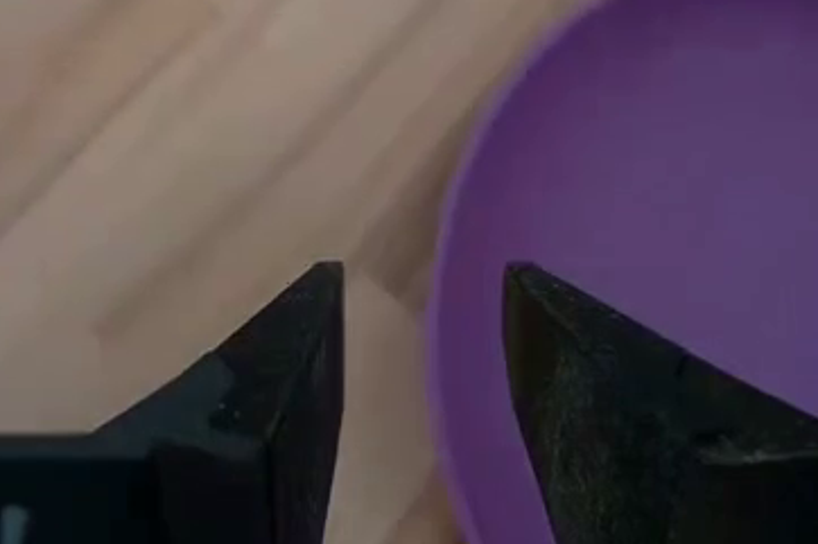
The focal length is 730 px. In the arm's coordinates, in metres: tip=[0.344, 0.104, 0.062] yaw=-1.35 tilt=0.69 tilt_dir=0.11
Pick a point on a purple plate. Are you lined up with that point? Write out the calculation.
Purple plate: pixel (776, 156)
Where the gripper would land, going straight down: (384, 350)
Error right in the image: about 0.102 m
Error up in the image: about 0.050 m
Image right, in the arm's axes = (cos(yaw), sin(yaw)) = (cos(-1.35), sin(-1.35)) = (0.219, -0.976)
Image up, in the arm's axes = (-sin(yaw), cos(yaw)) = (0.976, 0.219)
Move = error right * image right + error up * image up = 0.102 * (0.219, -0.976) + 0.050 * (0.976, 0.219) = (0.071, -0.089) m
Target = tip + move = (0.344, 0.104) + (0.071, -0.089) = (0.415, 0.015) m
Length of the move = sqrt(0.071^2 + (-0.089)^2) = 0.114 m
Lined up (within 0.02 m)? 0.114 >= 0.02, so no
